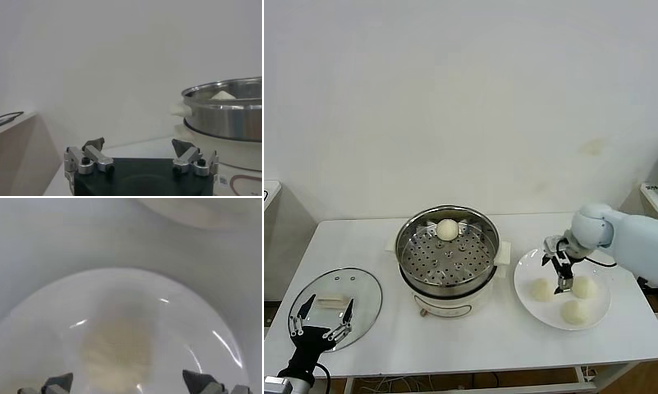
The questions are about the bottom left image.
From the camera's point of view, is the pale bun near (115, 352) more than 10 centimetres away? Write 1 for yes and 0 for no.
Answer:
1
At what distance from the camera does the spot at (226, 239) appear?
Answer:
The z-distance from the camera to the spot at (226, 239) is 34.3 centimetres.
Depth to the spot at (111, 392), please.
Answer:
From the viewpoint of this photo, the spot at (111, 392) is 29.4 centimetres away.
What's the camera depth reading for the spot at (26, 382)?
Answer:
The spot at (26, 382) appears at a camera distance of 27.2 centimetres.
Could you tell me how far apart the spot at (188, 316) and the pale bun near (115, 352) really are?
Answer:
The distance separating the spot at (188, 316) and the pale bun near (115, 352) is roughly 9.1 centimetres.
Give me the depth of the spot at (46, 244).
Answer:
Seen from the camera, the spot at (46, 244) lies at a depth of 29.5 centimetres.
Estimate how far from the lens the spot at (75, 376) is.
Answer:
The depth at the spot at (75, 376) is 28.7 centimetres.
What's the range from the camera to the spot at (152, 289)?
Answer:
In this image, the depth of the spot at (152, 289) is roughly 29.6 centimetres.
